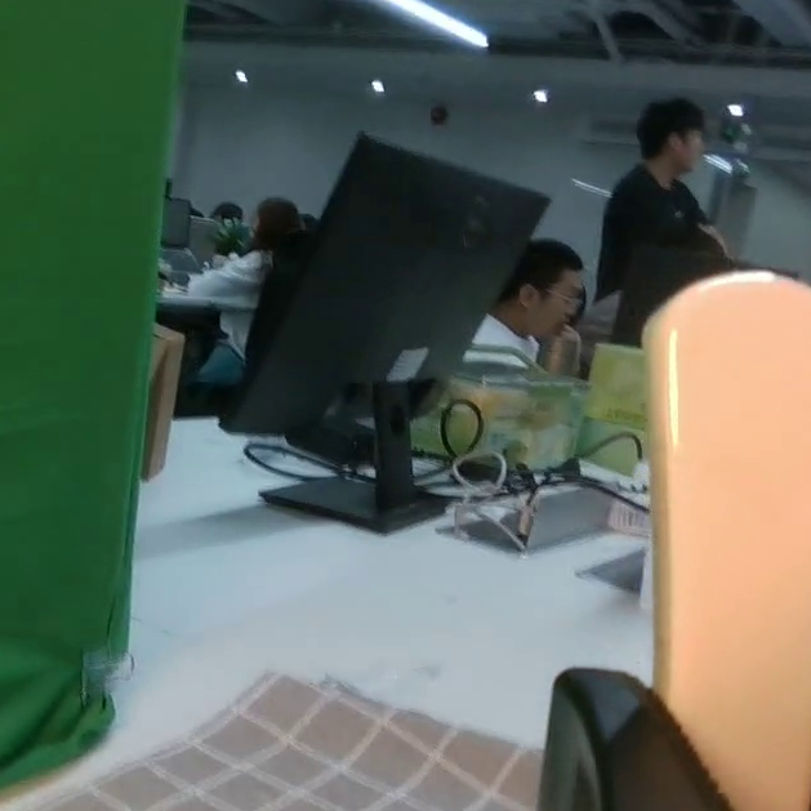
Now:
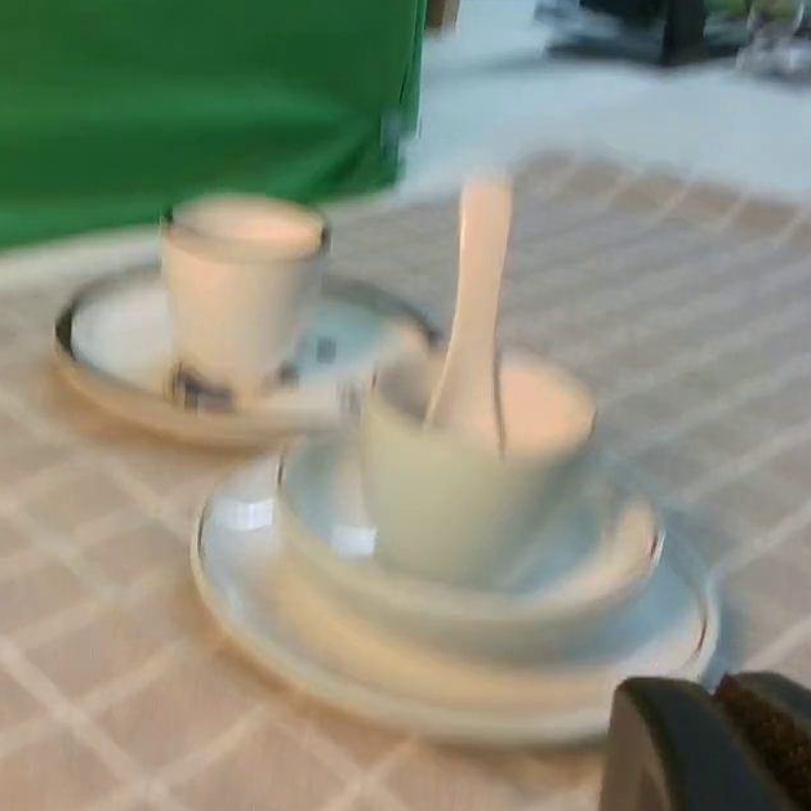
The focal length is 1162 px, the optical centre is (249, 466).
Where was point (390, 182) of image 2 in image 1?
[95, 738]
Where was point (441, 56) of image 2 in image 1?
[150, 513]
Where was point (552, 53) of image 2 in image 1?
[266, 501]
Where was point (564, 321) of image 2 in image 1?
out of view
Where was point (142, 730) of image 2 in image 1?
out of view
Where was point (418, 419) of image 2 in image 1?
out of view
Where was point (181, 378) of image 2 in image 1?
out of view
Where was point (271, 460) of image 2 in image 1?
out of view
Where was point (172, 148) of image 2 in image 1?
out of view
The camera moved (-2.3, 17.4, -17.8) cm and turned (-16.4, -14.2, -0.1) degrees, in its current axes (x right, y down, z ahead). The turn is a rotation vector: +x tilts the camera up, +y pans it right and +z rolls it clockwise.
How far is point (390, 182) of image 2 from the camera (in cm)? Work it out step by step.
Match in image 1: (95, 738)
Lens distortion: small
Corrected for the turn = (95, 738) rotated by (16.4, 14.2, 0.1) degrees = (387, 399)
Shift in y = 399 − 182 = 217 px
Pixels from centre = 399 − 466 = -67 px
Depth = (focal length × move down − pixels from centre × move ahead) ÷ shift = (1162 × 17.4 − (-67) × (-17.8)) ÷ 217 = (20218.8 − 1192.6) ÷ 217 = 19026.2 ÷ 217 = 87.7 cm
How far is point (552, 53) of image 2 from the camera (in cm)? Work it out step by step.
Match in image 1: (266, 501)
Lens distortion: small
Corrected for the turn = (266, 501) rotated by (16.4, 14.2, 0.1) degrees = (569, 155)
Shift in y = 155 − 53 = 102 px
Pixels from centre = 155 − 466 = -311 px
Depth = (focal length × move down − pixels from centre × move ahead) ÷ shift = (1162 × 17.4 − (-311) × (-17.8)) ÷ 102 = (20218.8 − 5535.8) ÷ 102 = 14683 ÷ 102 = 144.0 cm
